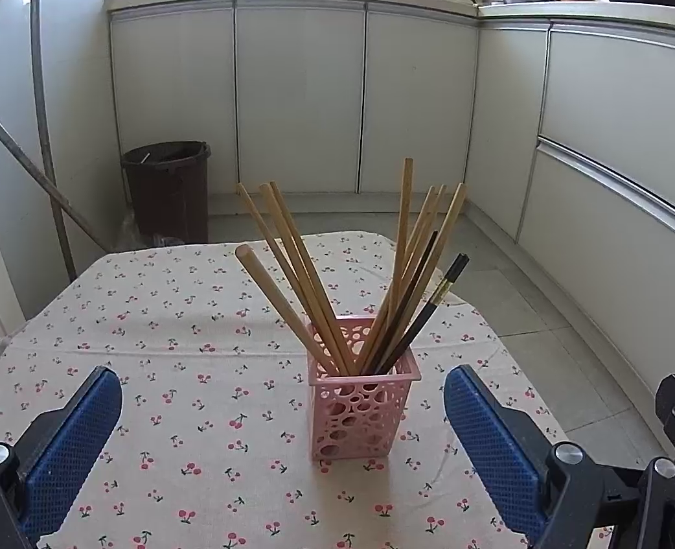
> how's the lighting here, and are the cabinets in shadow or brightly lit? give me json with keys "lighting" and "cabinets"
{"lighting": "dim indoor light", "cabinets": "in shadow"}
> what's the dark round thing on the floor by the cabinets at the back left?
it looks like a brown plastic trash bin.
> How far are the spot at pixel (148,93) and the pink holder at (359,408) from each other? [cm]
117.6
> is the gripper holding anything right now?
no, nothing
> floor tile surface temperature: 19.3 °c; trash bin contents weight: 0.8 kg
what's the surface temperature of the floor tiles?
the floor tiles are at 19.3 °c.
